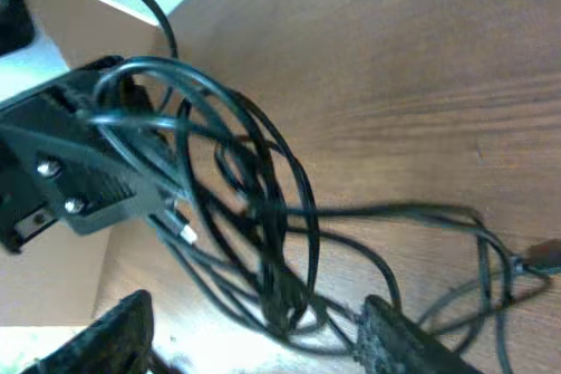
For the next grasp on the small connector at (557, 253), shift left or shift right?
right
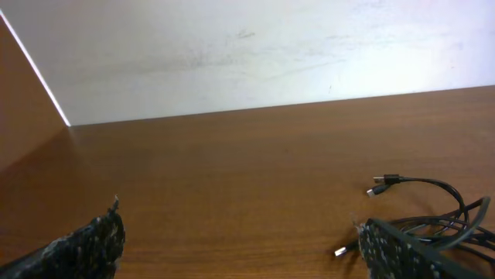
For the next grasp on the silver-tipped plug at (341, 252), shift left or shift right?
right
